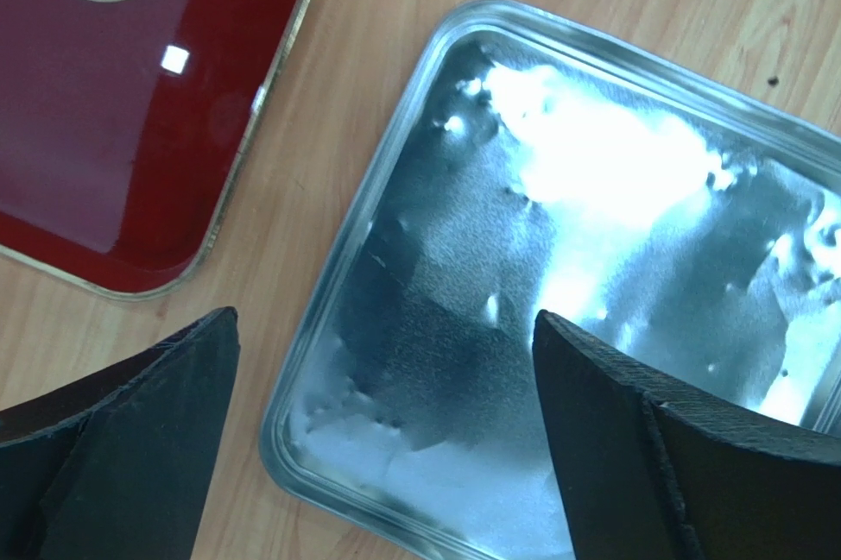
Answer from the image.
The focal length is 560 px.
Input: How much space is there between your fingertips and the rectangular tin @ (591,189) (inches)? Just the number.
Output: 3.8
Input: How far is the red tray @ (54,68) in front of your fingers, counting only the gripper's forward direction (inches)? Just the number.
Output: 4.0
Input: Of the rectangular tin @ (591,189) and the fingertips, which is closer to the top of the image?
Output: the rectangular tin @ (591,189)
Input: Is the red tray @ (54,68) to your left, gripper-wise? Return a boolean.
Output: true
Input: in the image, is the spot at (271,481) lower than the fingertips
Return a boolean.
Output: true
